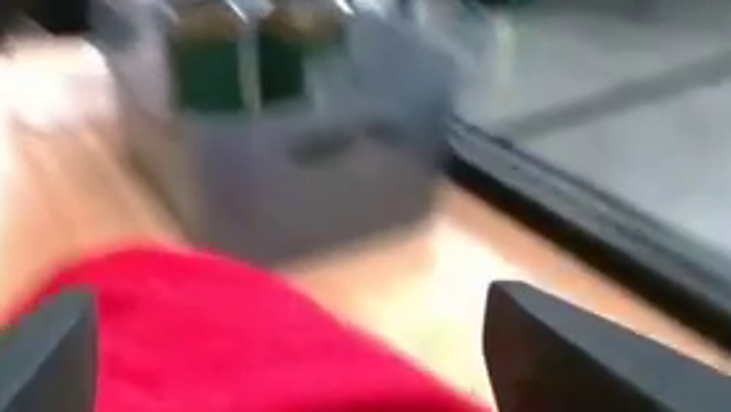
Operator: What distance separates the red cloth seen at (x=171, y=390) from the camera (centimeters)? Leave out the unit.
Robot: 25.0
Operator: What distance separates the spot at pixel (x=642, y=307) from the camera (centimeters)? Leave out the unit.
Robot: 37.4
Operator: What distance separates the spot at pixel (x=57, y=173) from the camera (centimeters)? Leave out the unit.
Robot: 47.5
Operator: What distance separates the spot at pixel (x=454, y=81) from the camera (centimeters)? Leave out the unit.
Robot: 39.4
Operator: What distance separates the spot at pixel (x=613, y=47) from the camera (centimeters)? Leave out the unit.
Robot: 329.7
